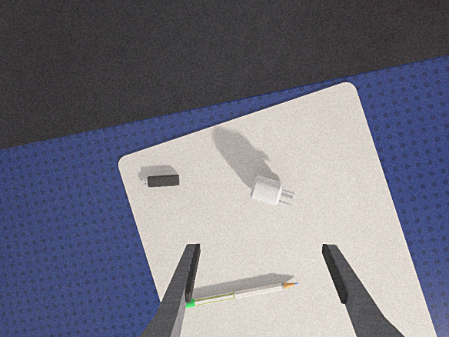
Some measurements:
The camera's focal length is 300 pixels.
To get the tool pointing straight at the pencil seen at (240, 294), which way do I go and by how much in m? Round it. Positive means right and up.
(-0.01, -0.17)
How far am I from the point at (317, 204), measured at the fingertips in m? Round it.
0.21
Distance from the jaw tips to the charger seen at (269, 191) along the approach axis in m? Round it.
0.16
